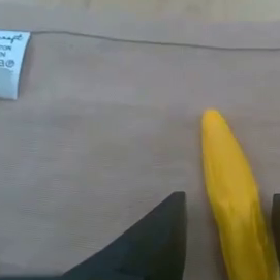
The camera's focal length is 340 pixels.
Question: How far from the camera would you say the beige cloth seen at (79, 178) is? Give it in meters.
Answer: 0.119

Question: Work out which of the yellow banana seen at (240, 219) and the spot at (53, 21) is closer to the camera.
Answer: yellow banana seen at (240, 219)

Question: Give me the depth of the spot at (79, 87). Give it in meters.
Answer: 0.132

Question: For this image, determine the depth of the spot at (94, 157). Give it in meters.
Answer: 0.121

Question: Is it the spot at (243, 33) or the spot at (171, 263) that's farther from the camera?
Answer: spot at (243, 33)

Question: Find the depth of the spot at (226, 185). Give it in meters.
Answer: 0.101

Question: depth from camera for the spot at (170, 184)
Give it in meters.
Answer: 0.113

